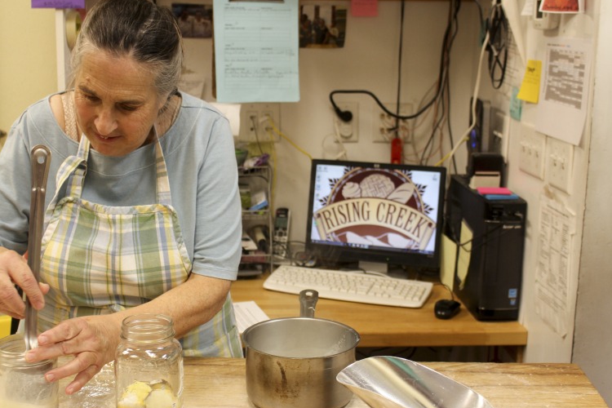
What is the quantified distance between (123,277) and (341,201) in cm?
109

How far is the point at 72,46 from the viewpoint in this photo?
2.08m

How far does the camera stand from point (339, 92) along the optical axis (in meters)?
2.47

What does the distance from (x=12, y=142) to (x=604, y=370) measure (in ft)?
4.28

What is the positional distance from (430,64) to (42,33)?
1.25 metres

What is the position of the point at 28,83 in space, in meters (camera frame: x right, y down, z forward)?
(-0.90, -0.39, 2.46)

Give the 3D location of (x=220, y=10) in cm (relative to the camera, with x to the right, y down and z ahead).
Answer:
(-24, -55, 216)

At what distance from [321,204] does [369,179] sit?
0.55 ft

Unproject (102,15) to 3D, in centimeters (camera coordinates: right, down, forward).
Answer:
(-33, -30, 123)

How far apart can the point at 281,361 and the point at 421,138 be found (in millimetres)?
1575

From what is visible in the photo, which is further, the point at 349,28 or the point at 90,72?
the point at 349,28

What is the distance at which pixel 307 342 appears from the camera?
1.26 metres

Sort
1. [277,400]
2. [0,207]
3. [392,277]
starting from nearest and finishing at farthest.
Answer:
[277,400] → [0,207] → [392,277]

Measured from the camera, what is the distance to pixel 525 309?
78.9 inches

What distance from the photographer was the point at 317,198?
2387 mm

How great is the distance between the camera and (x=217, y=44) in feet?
7.14

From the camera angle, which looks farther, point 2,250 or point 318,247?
point 318,247

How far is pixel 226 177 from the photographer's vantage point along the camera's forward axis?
141 cm

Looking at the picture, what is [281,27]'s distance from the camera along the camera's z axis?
7.18 feet

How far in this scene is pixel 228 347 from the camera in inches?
60.9

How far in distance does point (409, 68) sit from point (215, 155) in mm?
1227

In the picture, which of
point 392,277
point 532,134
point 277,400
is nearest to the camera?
point 277,400

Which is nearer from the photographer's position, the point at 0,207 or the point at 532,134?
the point at 0,207
